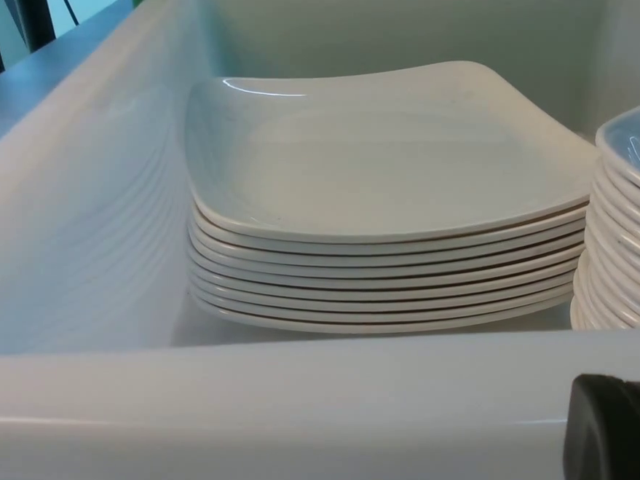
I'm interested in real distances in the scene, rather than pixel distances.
Between the point at (328, 284) and the point at (131, 127), the distance is 0.13 m.
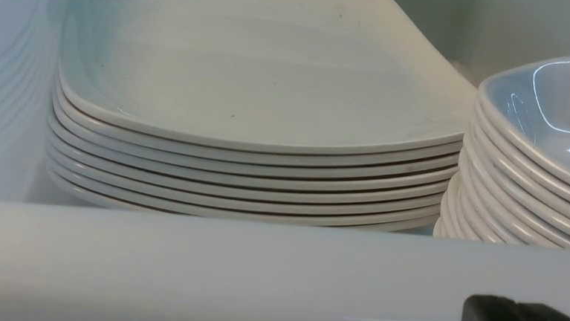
Between the point at (276, 136) and the point at (104, 262), the distance is 0.20 m.
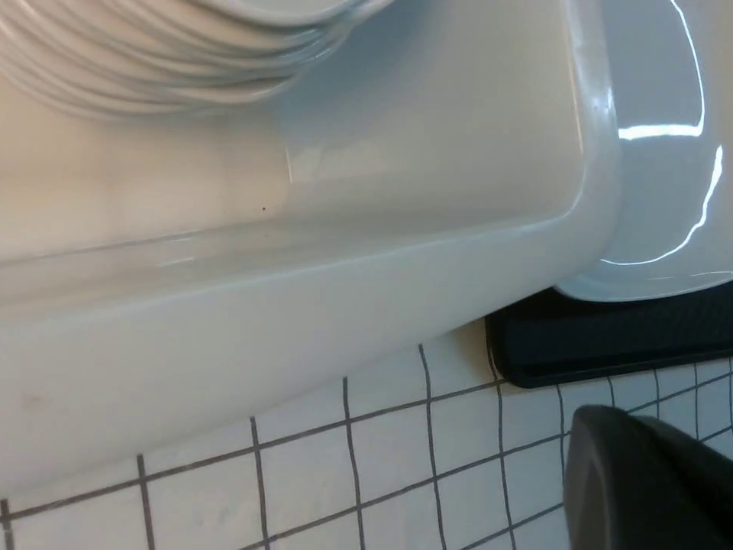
Between the point at (622, 430) and the point at (563, 95), the distance is 0.12 m.
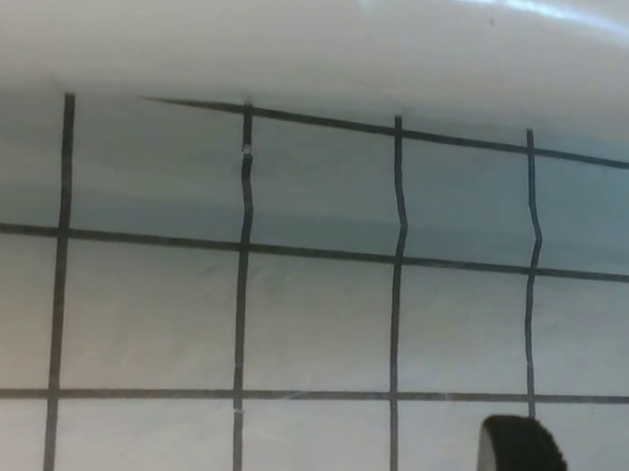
Between the point at (549, 60) and the point at (434, 137), the distance is 0.16 m.
